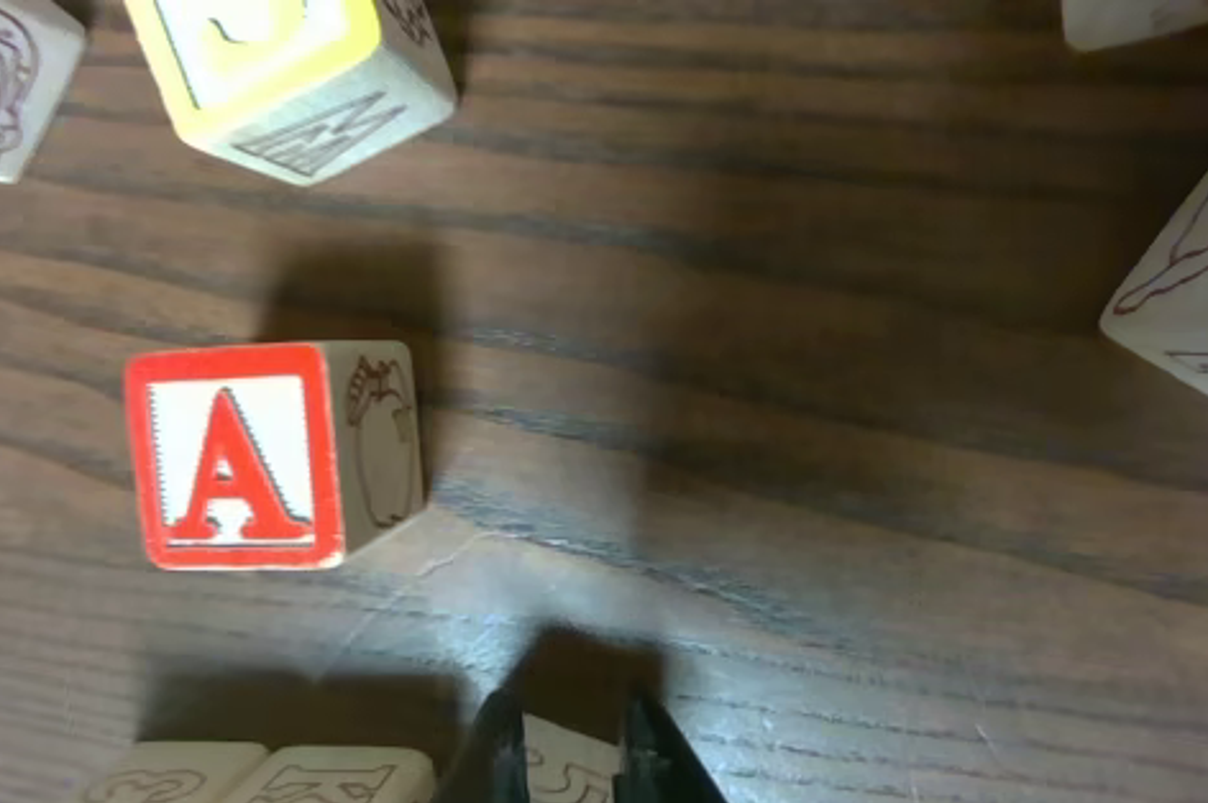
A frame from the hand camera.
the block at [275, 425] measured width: 4cm
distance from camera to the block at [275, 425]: 11cm
